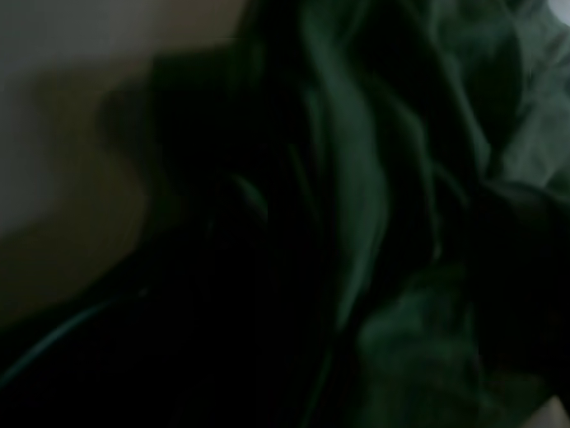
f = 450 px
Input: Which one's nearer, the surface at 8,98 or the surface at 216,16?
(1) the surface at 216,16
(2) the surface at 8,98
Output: 2
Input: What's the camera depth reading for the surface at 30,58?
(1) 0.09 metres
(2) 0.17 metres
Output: 1
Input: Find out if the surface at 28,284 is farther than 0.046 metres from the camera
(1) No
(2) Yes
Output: 2
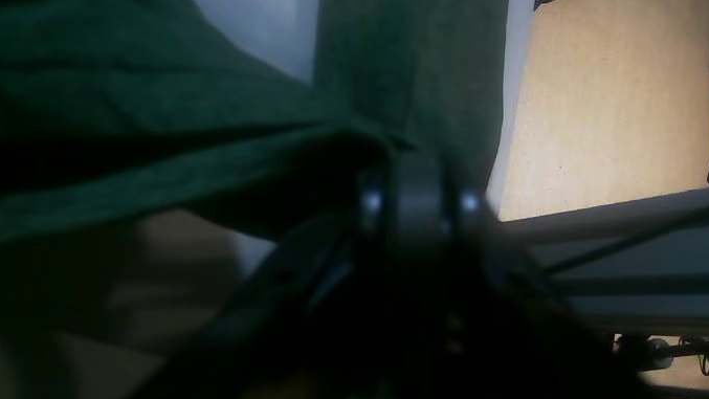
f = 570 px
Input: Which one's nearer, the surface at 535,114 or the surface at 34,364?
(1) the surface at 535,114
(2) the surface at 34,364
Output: 2
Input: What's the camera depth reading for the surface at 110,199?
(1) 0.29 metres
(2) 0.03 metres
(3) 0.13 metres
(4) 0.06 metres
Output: 3
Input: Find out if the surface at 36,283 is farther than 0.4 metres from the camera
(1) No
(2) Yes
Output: 1
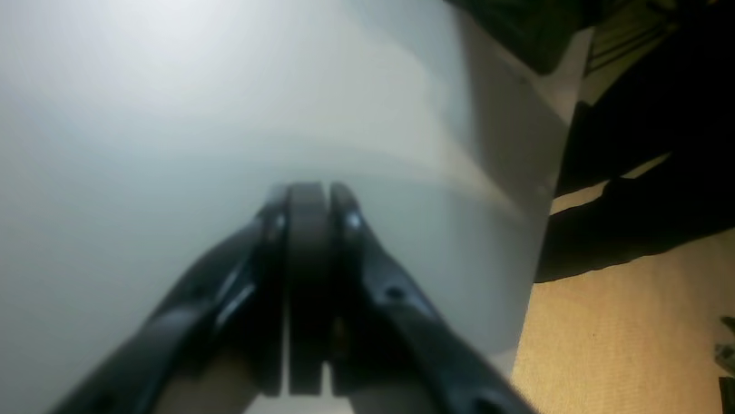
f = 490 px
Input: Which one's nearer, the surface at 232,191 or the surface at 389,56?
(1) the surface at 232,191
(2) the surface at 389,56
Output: 1
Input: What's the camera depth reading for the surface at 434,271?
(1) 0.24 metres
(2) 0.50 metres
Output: 1
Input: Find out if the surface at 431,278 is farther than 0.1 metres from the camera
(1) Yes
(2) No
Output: 1
